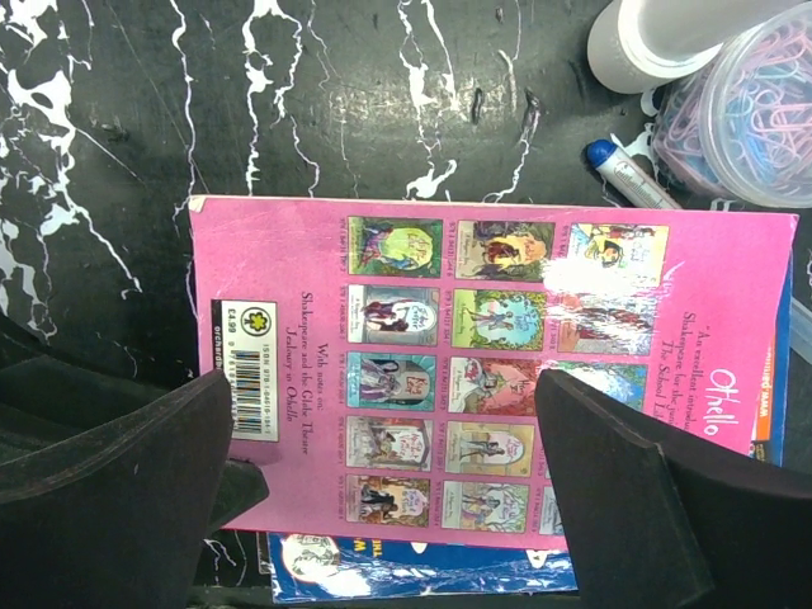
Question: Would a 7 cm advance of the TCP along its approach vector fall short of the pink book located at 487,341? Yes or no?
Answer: No.

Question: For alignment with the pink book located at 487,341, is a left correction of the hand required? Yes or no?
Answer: No.

